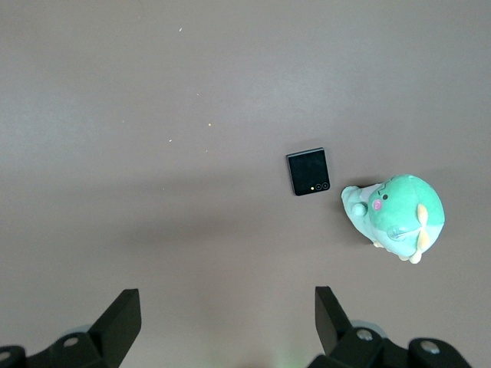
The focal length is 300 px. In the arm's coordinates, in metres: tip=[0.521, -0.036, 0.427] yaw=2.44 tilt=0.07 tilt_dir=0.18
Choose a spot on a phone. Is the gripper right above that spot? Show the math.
Phone: at (308, 172)
Going straight down, the gripper lands at: (249, 178)
Error right in the picture ≈ 0.115 m
Error up in the picture ≈ 0.011 m
Picture right, in the arm's axes = (cos(yaw), sin(yaw)) = (cos(2.44), sin(2.44)) = (-0.764, 0.645)
Picture up, in the arm's axes = (-sin(yaw), cos(yaw)) = (-0.645, -0.764)
Move = error right * picture right + error up * picture up = 0.115 * (-0.764, 0.645) + 0.011 * (-0.645, -0.764) = (-0.095, 0.066) m
Goal = tip + move = (0.521, -0.036) + (-0.095, 0.066) = (0.426, 0.030) m
Length of the move = sqrt((-0.095)^2 + 0.066^2) = 0.116 m
Lined up (within 0.02 m)? 0.116 >= 0.02, so no
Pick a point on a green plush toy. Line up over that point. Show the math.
Green plush toy: at (399, 215)
Going straight down, the gripper lands at: (249, 178)
Error right in the picture ≈ 0.220 m
Error up in the picture ≈ -0.033 m
Picture right, in the arm's axes = (cos(yaw), sin(yaw)) = (cos(2.44), sin(2.44)) = (-0.764, 0.645)
Picture up, in the arm's axes = (-sin(yaw), cos(yaw)) = (-0.645, -0.764)
Move = error right * picture right + error up * picture up = 0.220 * (-0.764, 0.645) + (-0.033) * (-0.645, -0.764) = (-0.147, 0.167) m
Goal = tip + move = (0.521, -0.036) + (-0.147, 0.167) = (0.374, 0.131) m
Length of the move = sqrt((-0.147)^2 + 0.167^2) = 0.222 m
Lined up before moving (within 0.02 m)? 0.222 >= 0.02, so no
